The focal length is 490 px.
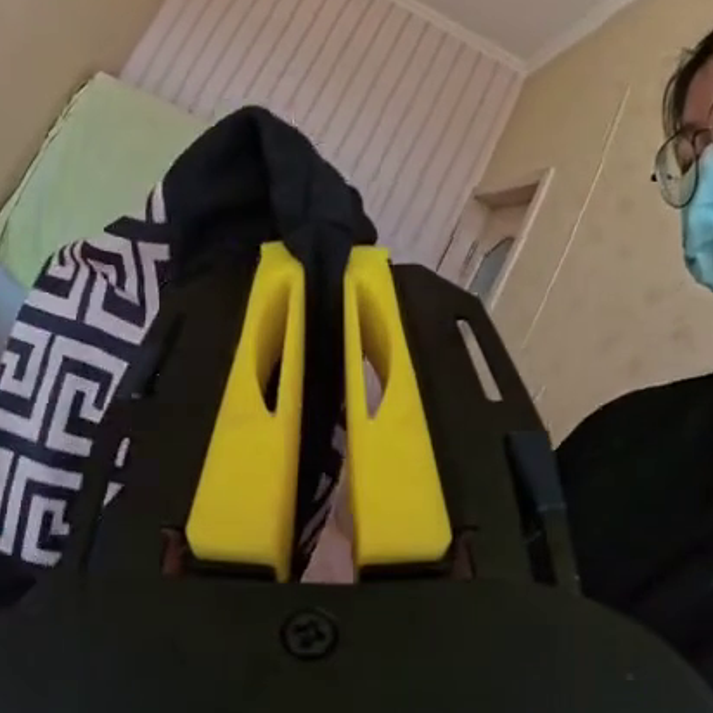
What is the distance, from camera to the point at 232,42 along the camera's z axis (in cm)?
202.2

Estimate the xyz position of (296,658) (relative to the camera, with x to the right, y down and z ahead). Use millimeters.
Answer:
(-6, 35, 52)

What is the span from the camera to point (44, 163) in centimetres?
174.2

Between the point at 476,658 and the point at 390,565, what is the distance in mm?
19

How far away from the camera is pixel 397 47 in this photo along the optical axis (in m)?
2.120

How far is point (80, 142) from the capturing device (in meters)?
1.765

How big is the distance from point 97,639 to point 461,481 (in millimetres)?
55

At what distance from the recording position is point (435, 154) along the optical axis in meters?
2.267

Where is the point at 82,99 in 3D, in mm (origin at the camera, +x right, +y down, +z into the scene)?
(-1229, -1089, 1744)

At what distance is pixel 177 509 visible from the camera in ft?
0.227

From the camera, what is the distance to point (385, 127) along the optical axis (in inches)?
86.67

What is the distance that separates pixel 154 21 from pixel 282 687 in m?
2.748

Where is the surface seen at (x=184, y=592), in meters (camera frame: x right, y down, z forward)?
(-0.021, 0.030, 0.056)

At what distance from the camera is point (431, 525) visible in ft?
0.234

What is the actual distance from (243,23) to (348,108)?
2.337 ft

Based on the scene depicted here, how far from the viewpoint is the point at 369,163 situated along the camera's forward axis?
7.310 feet
